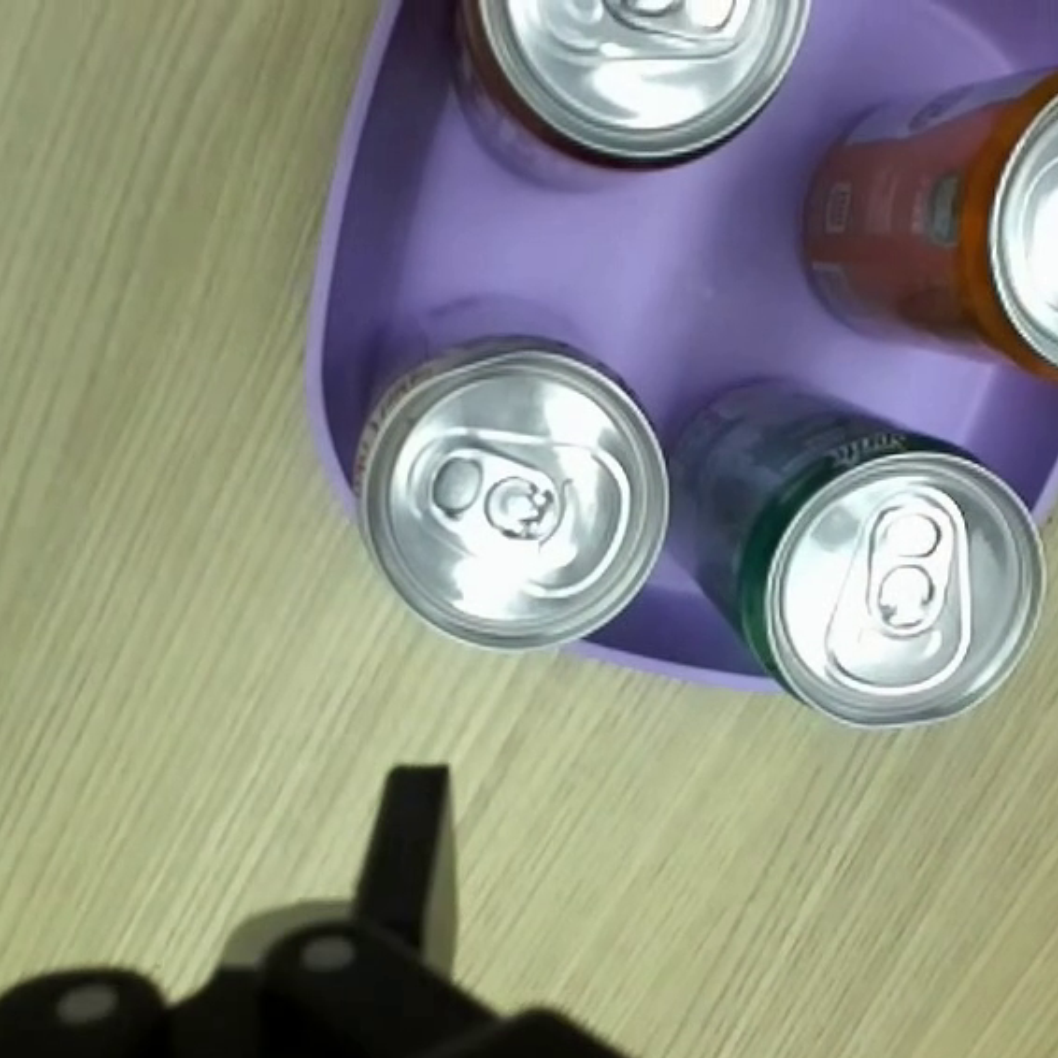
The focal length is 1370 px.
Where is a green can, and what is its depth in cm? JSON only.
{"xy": [857, 535], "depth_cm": 25.0}
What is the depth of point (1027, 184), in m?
0.237
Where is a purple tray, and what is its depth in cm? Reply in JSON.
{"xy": [574, 255], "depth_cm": 33.2}
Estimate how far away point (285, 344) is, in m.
0.332
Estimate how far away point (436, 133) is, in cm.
31.7
